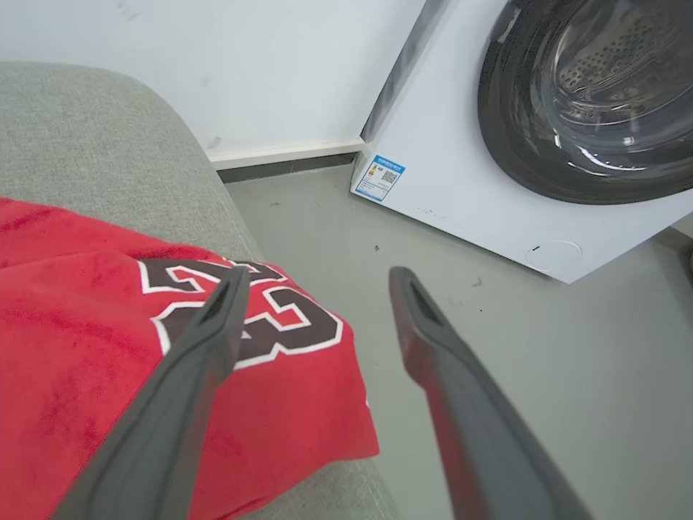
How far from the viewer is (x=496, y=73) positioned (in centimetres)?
59.0

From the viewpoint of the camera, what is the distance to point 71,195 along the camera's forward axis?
0.626 feet

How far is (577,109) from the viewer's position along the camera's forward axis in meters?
0.65

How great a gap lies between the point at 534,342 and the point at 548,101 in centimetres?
54.3

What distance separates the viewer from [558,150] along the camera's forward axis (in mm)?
681

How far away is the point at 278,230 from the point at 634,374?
0.99 metres

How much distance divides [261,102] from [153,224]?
1.638 feet

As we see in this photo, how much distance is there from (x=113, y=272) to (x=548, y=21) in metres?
0.65

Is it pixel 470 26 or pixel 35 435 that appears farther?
pixel 470 26

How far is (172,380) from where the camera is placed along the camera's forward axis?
0.07 m

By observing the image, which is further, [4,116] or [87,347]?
[4,116]

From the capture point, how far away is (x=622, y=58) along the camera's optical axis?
556 mm

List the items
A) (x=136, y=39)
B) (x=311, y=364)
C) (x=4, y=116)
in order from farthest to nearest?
(x=136, y=39) > (x=4, y=116) > (x=311, y=364)

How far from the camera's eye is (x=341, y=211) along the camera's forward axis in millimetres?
820

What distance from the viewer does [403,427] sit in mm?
610

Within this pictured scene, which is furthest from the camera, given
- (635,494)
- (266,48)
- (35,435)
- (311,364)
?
(635,494)

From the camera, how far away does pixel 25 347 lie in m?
0.11

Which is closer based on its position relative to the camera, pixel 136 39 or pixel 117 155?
pixel 117 155

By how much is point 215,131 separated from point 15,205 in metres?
0.52

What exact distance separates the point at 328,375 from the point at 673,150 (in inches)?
31.61

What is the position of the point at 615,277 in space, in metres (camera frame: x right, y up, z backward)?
(0.854, -0.055, -1.182)

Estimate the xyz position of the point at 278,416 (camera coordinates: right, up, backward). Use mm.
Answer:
(-27, -62, -140)

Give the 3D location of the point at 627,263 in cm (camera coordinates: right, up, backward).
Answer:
(94.9, -1.2, -125.5)
